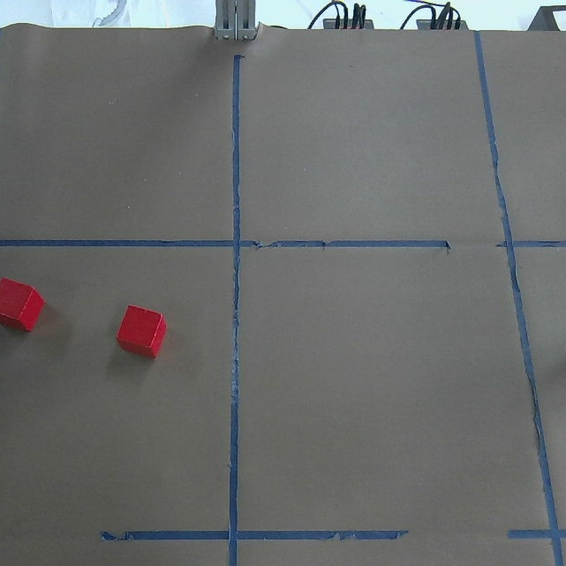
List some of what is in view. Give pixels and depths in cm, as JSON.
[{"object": "aluminium frame post", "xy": [235, 19], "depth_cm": 99.3}]
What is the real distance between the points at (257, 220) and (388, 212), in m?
0.198
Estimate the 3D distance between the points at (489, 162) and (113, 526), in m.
0.753
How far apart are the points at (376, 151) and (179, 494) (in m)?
0.589
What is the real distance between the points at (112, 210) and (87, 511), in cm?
42.8
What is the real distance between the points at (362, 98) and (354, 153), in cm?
10.6
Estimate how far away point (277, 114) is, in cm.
98.0
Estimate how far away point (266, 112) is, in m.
0.984
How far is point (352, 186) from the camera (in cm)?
93.4
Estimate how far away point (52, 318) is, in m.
0.855
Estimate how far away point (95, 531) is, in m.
0.758
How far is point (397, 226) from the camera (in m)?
0.906
